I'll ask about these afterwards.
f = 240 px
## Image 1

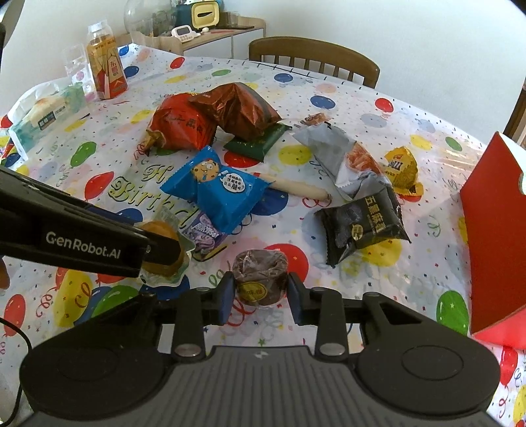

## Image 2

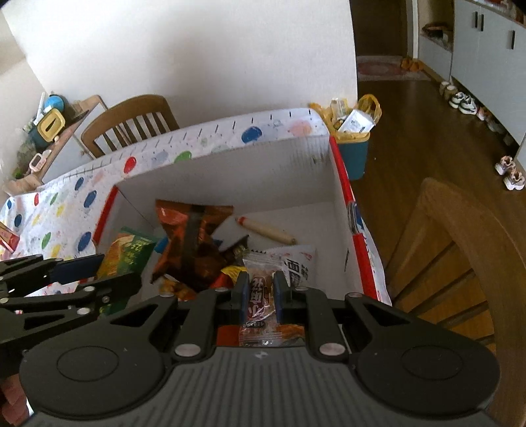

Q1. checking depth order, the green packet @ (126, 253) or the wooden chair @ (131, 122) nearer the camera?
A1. The green packet is closer.

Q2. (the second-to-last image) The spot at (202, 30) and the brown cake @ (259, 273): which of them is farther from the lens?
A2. I think the spot at (202, 30).

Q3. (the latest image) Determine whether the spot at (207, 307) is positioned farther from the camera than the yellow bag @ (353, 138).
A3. no

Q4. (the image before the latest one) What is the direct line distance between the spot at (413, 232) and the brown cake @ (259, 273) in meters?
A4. approx 0.167m

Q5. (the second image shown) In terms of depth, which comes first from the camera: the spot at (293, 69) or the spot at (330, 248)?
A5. The spot at (330, 248), it seems.

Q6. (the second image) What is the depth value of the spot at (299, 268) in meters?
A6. The depth is 0.229m.

